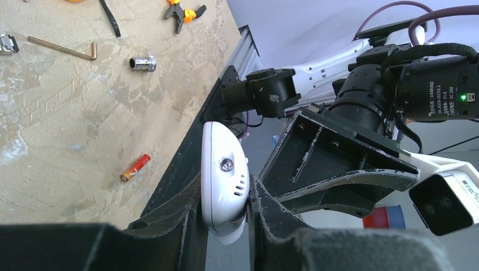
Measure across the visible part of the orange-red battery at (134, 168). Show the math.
Real span ≈ 4.2 cm
Opposite edges: (122, 179), (148, 156)
Apparent span = √((148 − 122)² + (179 − 156)²) = 35 px
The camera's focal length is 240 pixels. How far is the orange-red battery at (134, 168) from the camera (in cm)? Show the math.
Distance = focal length × real span / apparent span = 240 × 4.2 / 35 = 28.8 cm
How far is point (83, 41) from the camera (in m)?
0.259
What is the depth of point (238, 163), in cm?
10.1
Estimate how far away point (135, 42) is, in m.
0.325
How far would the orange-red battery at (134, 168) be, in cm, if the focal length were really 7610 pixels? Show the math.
Distance = focal length × real span / apparent span = 7610 × 4.2 / 35 = 913.2 cm
